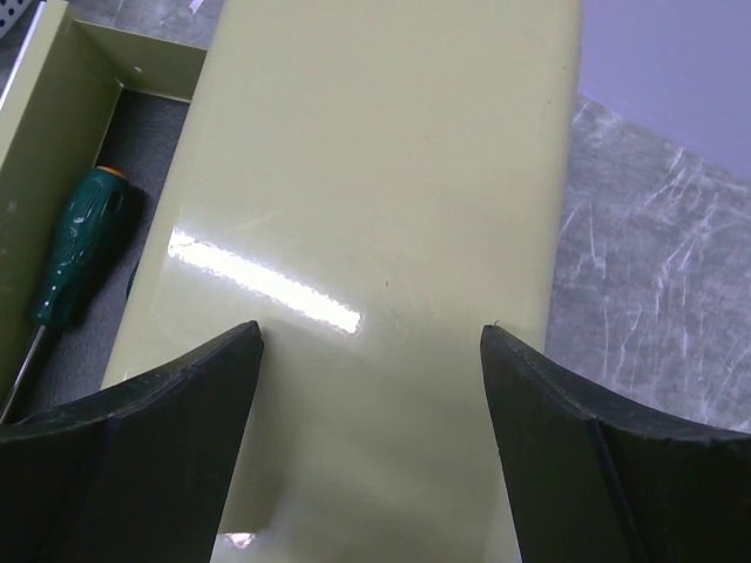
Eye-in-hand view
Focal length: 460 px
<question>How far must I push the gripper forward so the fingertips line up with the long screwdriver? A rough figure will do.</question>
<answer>96mm</answer>
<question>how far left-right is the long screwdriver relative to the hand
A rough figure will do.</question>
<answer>Left 147mm</answer>
